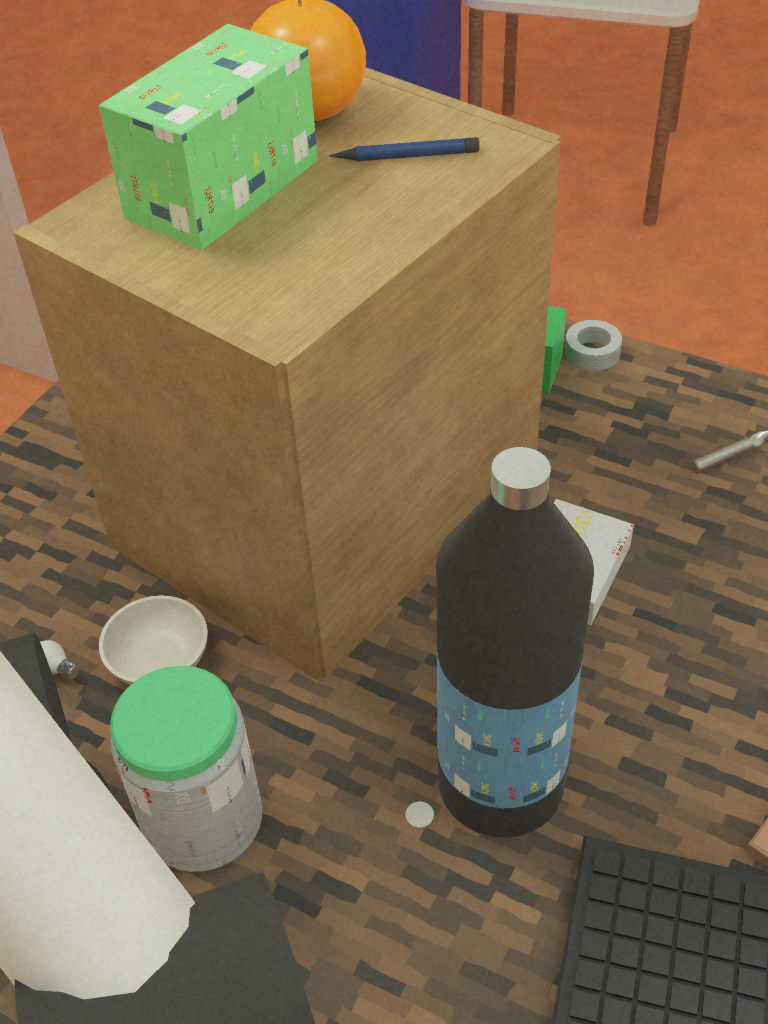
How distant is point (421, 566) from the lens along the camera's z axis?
96.8 centimetres

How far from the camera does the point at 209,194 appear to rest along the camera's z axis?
0.75m

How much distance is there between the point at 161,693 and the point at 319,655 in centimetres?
16.9

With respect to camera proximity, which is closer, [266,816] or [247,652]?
[266,816]

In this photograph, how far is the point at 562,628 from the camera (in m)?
0.66

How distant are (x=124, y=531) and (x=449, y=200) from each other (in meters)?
0.38

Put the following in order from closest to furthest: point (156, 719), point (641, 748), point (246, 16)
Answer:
point (156, 719) → point (641, 748) → point (246, 16)

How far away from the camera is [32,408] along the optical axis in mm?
1135

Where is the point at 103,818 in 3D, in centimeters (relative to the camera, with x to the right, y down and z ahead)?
(-10.2, 11.2, 44.4)

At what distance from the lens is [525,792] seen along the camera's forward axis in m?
0.78

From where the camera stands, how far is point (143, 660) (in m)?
0.93

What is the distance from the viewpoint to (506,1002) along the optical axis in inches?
29.50

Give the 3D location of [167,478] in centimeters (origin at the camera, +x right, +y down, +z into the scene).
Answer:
(-15.4, -2.4, 86.6)

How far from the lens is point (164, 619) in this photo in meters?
0.95

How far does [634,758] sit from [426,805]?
0.498 feet

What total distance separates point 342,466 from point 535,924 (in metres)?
0.32

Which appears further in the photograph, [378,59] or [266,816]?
[378,59]

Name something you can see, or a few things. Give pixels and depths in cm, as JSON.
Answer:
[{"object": "box", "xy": [211, 134], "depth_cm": 72.9}]
